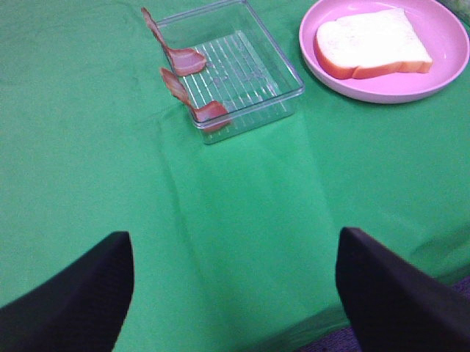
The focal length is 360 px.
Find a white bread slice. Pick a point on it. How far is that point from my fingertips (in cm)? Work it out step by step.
Where the fingertips would meet: pixel (233, 255), depth ≈ 12.1 cm
White bread slice: pixel (363, 45), depth ≈ 46.8 cm
Ahead = object depth - fingertip depth = 46.8 - 12.1 = 34.7 cm
Right of the fingertips ≈ 16.6 cm
Down from the fingertips ≈ -17.8 cm
Distance = √(ahead² + right² + down²) = √(34.7² + 16.6² + (-17.8)²) = 42.4 cm
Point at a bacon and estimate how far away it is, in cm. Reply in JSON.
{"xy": [188, 61], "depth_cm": 50.4}
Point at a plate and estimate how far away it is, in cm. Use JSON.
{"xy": [441, 32], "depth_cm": 49.0}
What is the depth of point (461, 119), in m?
0.43
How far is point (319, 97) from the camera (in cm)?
46.2
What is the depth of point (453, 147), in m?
0.41
